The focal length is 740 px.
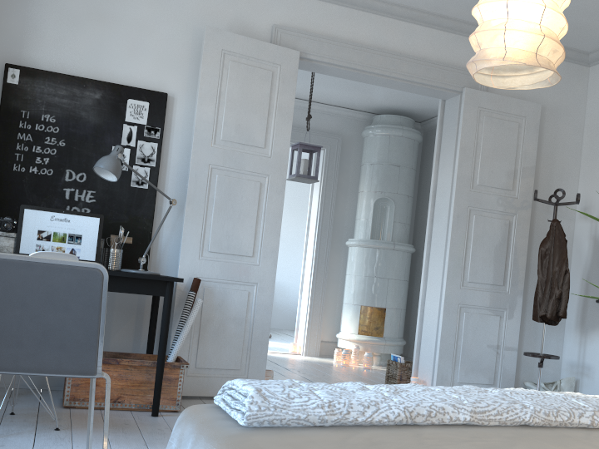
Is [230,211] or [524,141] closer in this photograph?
[230,211]

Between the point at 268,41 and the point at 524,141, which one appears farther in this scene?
the point at 524,141

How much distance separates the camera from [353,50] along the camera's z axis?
5.18 metres

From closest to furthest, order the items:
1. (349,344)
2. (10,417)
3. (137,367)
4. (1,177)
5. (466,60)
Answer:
(10,417) → (137,367) → (1,177) → (466,60) → (349,344)

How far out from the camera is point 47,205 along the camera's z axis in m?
4.51

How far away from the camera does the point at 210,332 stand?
4.69m

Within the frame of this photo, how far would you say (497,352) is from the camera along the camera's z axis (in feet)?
17.7

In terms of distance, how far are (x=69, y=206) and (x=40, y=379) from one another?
106 cm

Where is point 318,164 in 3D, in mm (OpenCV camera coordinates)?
(167, -531, 6550)

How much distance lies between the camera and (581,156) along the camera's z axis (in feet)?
19.0

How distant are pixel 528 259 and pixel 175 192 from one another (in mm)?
2724

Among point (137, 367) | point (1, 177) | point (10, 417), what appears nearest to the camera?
point (10, 417)

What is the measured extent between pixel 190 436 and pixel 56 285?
1.11 m

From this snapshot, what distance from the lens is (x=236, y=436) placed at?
124 centimetres

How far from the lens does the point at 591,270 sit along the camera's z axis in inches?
216

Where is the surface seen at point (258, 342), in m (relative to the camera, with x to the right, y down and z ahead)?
(-0.27, 0.78, 4.84)

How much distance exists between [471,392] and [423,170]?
7241mm

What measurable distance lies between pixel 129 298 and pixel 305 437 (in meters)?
3.62

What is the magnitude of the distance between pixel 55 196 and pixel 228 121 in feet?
3.79

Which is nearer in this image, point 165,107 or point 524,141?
point 165,107

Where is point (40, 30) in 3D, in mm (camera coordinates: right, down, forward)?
(-1562, -1170, 4599)

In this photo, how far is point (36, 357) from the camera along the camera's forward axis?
231cm

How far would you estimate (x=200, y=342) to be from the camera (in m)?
4.66
